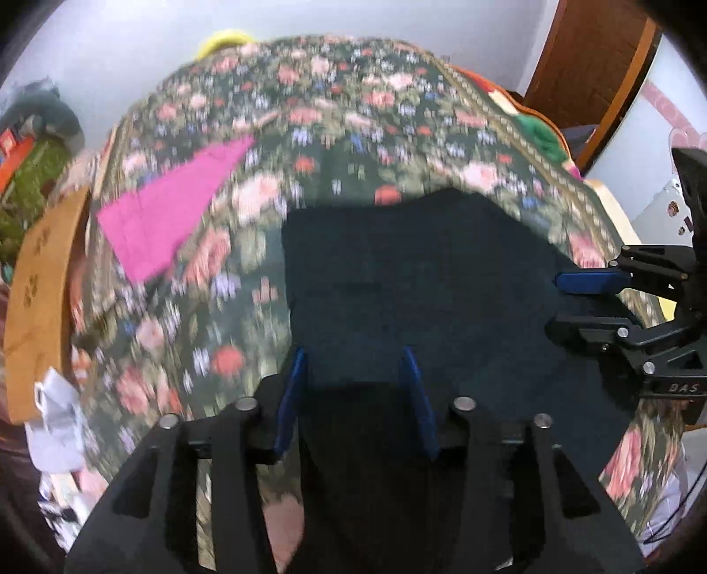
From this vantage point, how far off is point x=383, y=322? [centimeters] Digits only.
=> 13.7
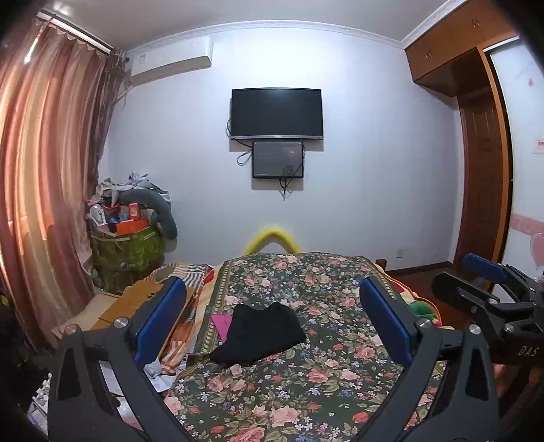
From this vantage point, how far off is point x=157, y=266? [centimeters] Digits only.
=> 157.4
